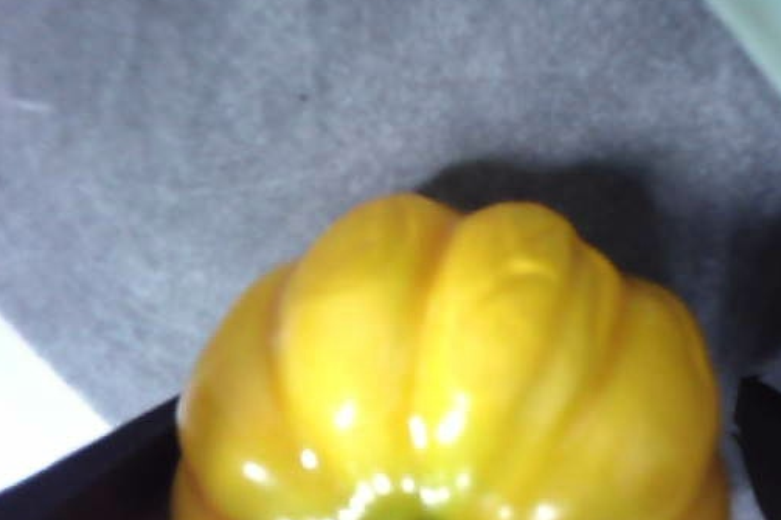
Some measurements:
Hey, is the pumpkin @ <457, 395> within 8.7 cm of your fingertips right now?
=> yes
